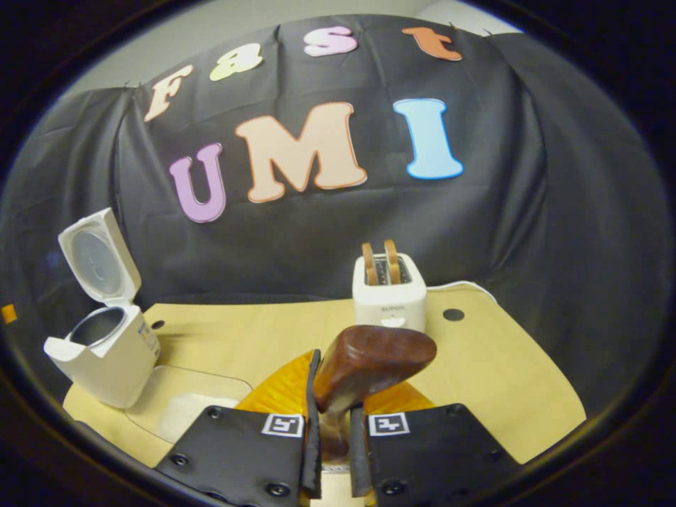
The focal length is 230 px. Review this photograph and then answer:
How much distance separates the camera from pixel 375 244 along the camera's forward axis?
66.3 cm

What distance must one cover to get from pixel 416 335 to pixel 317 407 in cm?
6.1

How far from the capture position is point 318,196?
0.642m

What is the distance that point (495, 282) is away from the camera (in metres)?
0.606

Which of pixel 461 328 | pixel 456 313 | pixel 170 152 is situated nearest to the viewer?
pixel 461 328

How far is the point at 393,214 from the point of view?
0.634 m

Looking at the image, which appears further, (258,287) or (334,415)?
(258,287)

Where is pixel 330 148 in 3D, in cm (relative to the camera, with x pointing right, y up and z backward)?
(-2.1, 34.6, -60.1)

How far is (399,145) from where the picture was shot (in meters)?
0.576

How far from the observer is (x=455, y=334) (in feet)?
1.388

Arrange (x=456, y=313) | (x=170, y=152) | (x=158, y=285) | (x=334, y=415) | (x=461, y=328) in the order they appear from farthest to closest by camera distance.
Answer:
(x=158, y=285) → (x=170, y=152) → (x=456, y=313) → (x=461, y=328) → (x=334, y=415)

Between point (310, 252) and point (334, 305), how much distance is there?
19.8 cm

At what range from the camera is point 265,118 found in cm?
56.9

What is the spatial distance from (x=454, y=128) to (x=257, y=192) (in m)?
0.645

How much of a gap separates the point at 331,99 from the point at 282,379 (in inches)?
30.33

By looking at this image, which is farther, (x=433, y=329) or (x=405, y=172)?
(x=405, y=172)

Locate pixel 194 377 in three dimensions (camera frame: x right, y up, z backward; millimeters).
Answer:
(-306, -297, -343)

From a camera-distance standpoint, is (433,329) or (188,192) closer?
(433,329)

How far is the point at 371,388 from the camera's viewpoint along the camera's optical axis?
2.68 inches

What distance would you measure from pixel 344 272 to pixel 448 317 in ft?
1.135

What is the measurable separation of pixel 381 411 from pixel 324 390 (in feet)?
0.094

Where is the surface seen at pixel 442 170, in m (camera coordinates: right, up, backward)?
(0.300, 0.272, -0.571)

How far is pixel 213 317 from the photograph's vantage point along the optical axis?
22.90 inches
